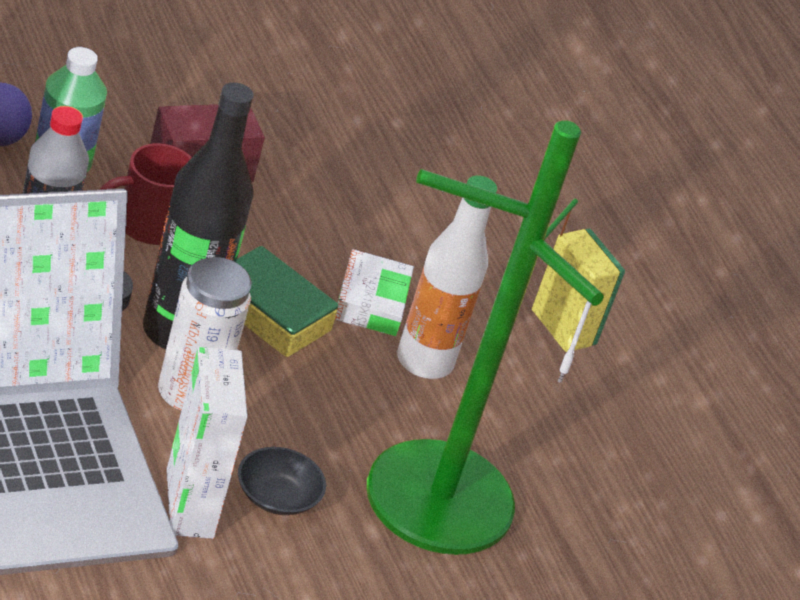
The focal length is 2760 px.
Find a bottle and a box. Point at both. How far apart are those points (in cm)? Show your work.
Bottle: pixel (447, 291), depth ≈ 270.8 cm
Box: pixel (206, 442), depth ≈ 246.3 cm
Offset across the image ≈ 25.8 cm
Depth offset = 270.8 - 246.3 = 24.5 cm
Total distance = sqrt(offset across the image^2 + depth offset^2) = sqrt(25.8^2 + 24.5^2) = 35.6 cm
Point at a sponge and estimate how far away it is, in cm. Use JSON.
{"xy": [567, 302], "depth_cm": 256.6}
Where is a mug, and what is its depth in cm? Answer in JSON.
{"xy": [149, 189], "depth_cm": 279.3}
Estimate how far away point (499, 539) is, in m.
2.63
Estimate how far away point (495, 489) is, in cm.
266.5
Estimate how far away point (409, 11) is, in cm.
326.0
